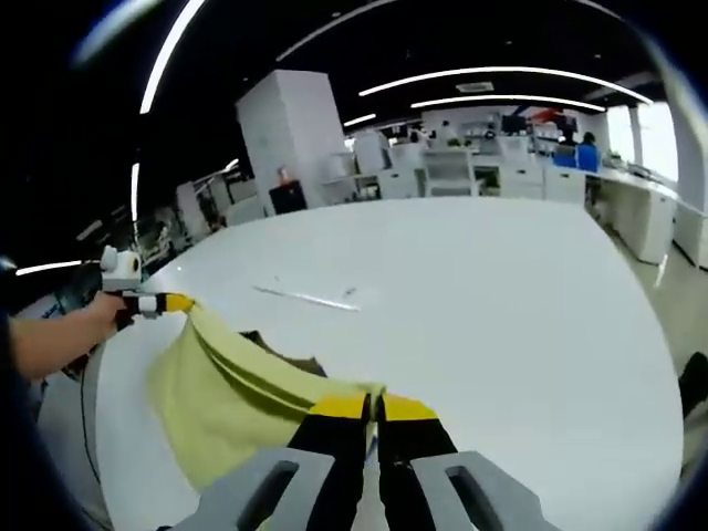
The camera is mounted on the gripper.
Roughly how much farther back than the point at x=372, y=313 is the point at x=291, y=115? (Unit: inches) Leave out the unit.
73.3
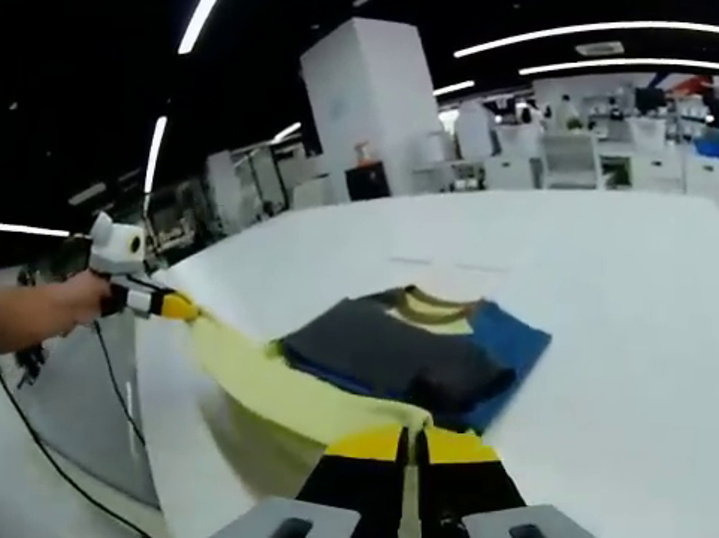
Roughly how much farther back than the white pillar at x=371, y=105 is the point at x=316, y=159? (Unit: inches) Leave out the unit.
35.4
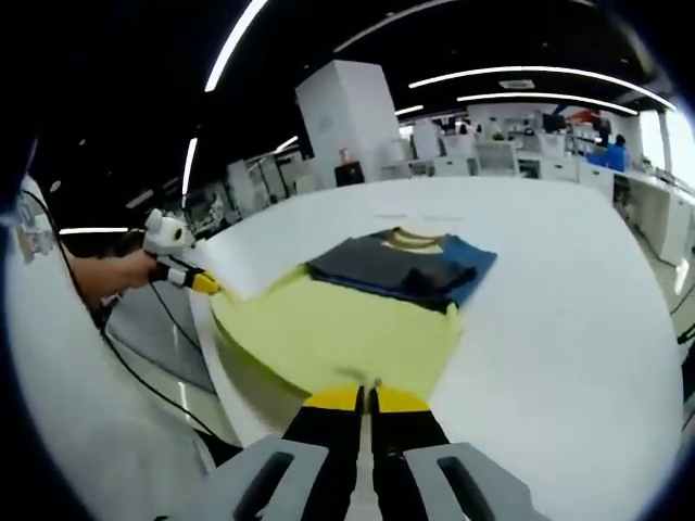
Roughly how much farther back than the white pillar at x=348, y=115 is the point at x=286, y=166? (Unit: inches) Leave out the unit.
89.1
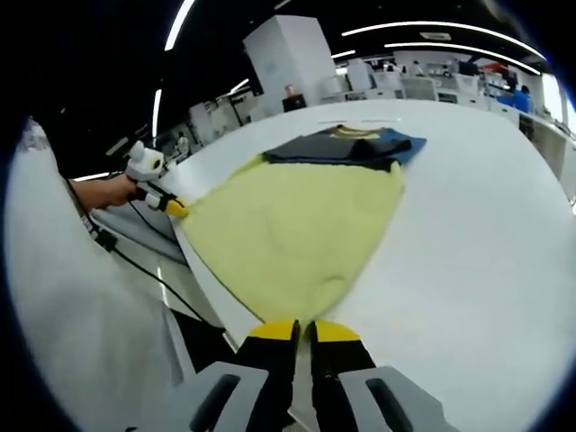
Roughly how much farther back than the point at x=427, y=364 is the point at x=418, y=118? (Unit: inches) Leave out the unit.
12.8
